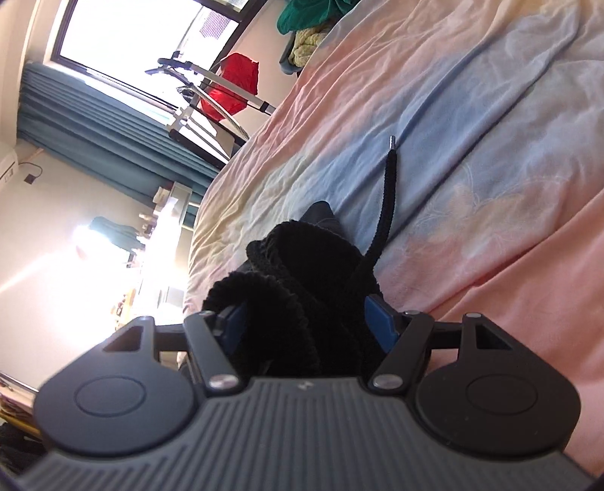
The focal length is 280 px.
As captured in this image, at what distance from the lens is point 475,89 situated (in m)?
0.218

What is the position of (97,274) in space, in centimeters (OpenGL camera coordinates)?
(-147.3, -27.3, -156.0)

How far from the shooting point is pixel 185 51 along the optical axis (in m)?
1.545

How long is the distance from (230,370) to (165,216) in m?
1.972

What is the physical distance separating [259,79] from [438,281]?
1836 mm

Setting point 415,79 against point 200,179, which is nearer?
point 415,79

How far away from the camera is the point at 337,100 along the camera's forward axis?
45.4 cm

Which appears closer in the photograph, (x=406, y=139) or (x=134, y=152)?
(x=406, y=139)

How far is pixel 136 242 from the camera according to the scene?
188.1cm

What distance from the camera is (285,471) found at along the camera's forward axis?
0.034 meters

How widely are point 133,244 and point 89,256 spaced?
389mm

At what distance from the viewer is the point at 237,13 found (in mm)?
1360

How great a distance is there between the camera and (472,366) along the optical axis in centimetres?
5.6

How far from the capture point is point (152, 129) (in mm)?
1707

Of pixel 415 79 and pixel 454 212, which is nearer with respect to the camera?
pixel 454 212

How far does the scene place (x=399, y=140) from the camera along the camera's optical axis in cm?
28.7

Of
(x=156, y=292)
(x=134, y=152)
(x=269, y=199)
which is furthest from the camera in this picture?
(x=134, y=152)

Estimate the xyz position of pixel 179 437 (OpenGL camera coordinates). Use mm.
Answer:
(-24, -37, -38)

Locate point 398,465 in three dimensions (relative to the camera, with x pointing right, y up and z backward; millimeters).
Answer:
(15, -39, -34)

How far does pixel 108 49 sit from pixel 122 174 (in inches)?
42.20

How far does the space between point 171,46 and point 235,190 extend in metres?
1.681

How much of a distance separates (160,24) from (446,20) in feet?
6.557

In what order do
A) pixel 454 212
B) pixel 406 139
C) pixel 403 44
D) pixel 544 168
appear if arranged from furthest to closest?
pixel 403 44, pixel 406 139, pixel 454 212, pixel 544 168
